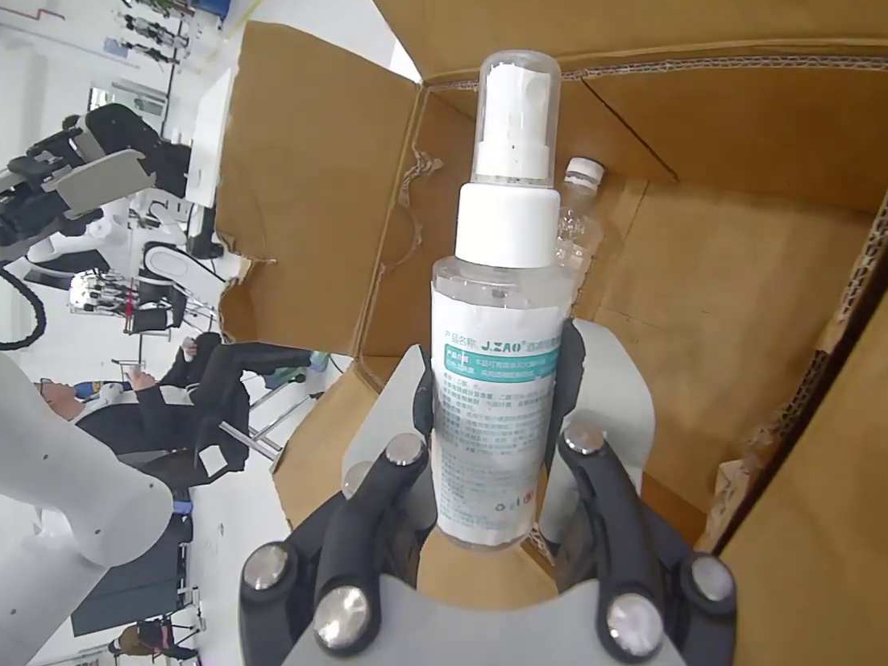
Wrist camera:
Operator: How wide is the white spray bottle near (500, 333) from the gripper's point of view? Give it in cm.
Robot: Something like 3.9 centimetres.
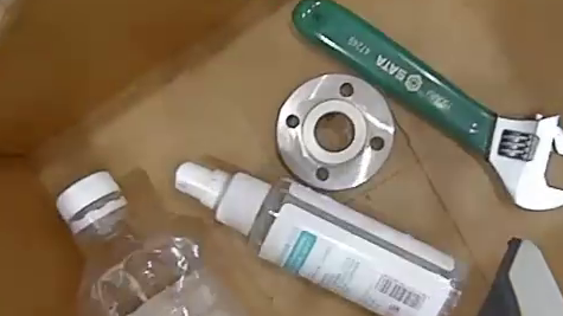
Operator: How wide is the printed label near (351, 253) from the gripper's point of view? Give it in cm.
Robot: Something like 3.5 centimetres.
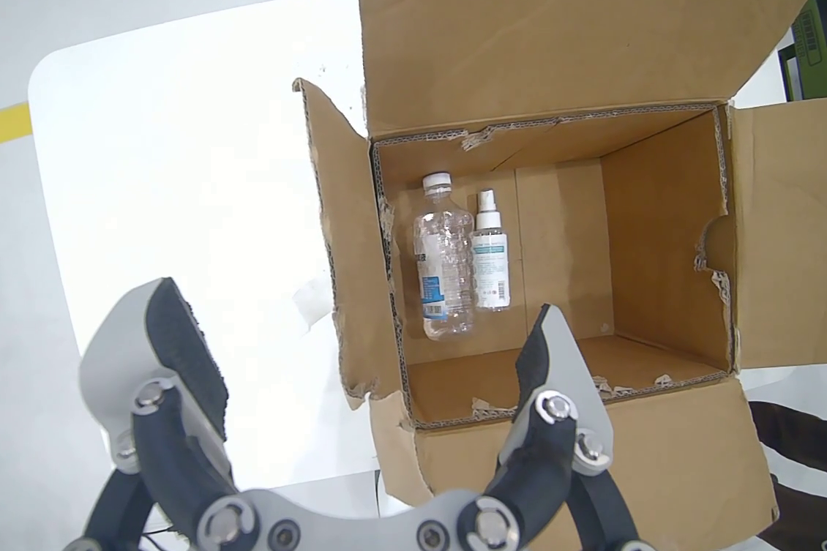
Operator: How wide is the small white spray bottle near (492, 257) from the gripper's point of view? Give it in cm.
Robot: Something like 3.9 centimetres.
